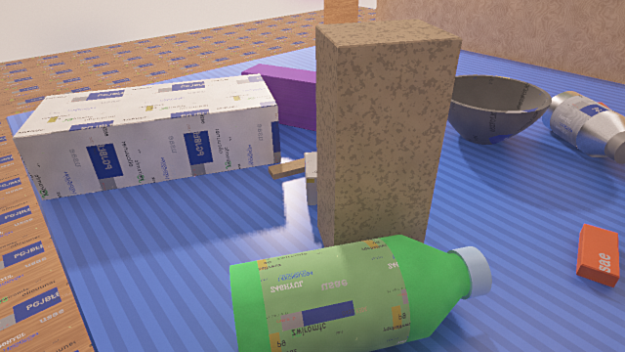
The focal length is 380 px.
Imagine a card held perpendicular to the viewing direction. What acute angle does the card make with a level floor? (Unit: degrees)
57 degrees.
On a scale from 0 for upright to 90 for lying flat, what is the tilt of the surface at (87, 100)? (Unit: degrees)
90 degrees.
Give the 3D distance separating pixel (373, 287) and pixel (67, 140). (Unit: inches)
11.7 inches.
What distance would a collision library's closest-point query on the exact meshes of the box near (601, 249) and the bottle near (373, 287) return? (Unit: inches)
3.5 inches.
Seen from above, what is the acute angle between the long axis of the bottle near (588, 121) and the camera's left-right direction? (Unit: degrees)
83 degrees.
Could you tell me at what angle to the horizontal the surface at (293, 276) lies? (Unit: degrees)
6 degrees.
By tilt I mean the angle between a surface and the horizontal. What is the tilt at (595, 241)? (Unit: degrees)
0 degrees.
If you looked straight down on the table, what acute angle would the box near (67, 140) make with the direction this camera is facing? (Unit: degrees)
74 degrees.
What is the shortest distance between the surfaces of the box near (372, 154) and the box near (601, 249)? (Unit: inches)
4.2 inches.
